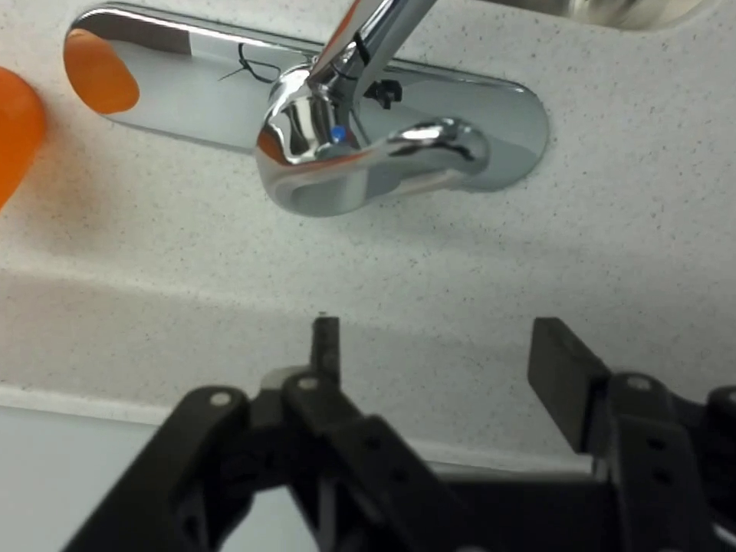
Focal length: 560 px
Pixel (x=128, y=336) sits 32 cm from the camera.
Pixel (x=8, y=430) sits 27 cm from the camera.
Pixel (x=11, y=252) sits 34 cm from the camera.
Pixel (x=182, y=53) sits 28 cm from the camera.
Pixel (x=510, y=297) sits 38 cm from the camera.
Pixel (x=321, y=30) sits 28 cm from the camera.
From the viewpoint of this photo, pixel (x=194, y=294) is 36 cm away.
